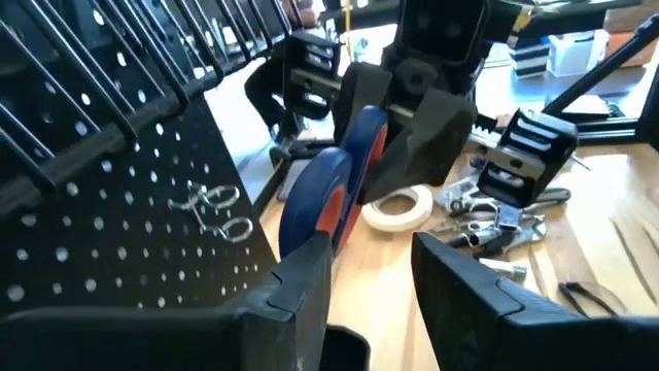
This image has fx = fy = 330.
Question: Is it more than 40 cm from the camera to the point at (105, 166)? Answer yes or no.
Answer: no

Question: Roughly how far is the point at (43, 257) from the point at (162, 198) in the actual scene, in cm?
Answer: ~7.8 cm

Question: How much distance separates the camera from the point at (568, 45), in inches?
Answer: ~82.3 in

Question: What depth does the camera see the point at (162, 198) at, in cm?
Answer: ~23.3 cm

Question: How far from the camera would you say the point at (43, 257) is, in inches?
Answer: ~6.4 in

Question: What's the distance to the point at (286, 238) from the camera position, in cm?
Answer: ~10.8 cm

